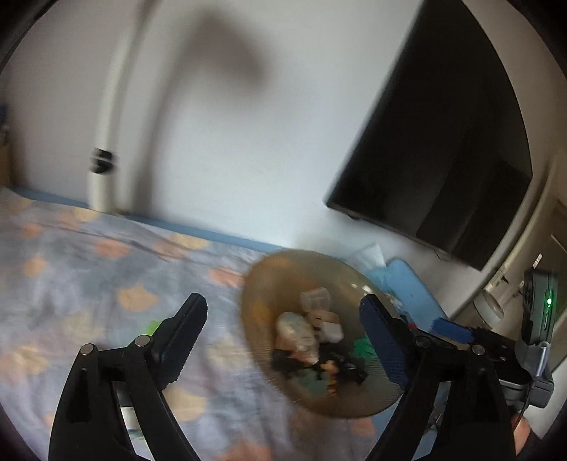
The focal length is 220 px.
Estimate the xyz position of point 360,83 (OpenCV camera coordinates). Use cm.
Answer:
(13.6, -26.2, 28.8)

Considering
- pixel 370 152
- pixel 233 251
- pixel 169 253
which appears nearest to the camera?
pixel 370 152

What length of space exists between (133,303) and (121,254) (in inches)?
2.95

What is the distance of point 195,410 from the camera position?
15.5cm

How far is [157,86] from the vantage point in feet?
0.765

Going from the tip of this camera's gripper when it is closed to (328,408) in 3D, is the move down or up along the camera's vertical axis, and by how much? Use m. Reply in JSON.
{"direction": "down", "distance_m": 0.143}

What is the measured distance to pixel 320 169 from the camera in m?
0.380

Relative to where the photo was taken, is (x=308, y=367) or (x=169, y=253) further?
(x=169, y=253)

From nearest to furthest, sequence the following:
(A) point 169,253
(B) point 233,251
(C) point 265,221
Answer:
(A) point 169,253
(B) point 233,251
(C) point 265,221

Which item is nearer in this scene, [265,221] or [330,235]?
[265,221]

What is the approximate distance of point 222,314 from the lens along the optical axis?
10.62 inches

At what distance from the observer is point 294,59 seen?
253 mm

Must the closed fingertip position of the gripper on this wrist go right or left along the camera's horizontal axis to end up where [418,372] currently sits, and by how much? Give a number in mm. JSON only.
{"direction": "right", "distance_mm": 45}

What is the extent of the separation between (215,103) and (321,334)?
14.82 inches

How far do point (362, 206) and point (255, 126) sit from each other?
212 mm

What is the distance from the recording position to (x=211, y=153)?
1.060 ft

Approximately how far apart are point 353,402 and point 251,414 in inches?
4.53

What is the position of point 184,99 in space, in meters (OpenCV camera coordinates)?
(-0.147, -0.208, 0.260)

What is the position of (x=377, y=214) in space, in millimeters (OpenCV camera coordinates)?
(163, -39, 340)

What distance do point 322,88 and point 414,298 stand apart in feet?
1.640

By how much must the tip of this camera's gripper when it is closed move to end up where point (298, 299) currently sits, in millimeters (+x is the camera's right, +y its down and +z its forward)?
(30, 66, 215)

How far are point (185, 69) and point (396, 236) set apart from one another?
1.956 ft

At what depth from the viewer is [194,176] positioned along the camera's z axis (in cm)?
34.0

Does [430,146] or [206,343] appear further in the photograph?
[430,146]

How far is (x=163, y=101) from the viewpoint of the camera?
0.252 metres

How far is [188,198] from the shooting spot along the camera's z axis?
1.182 ft

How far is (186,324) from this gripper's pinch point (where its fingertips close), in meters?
0.063
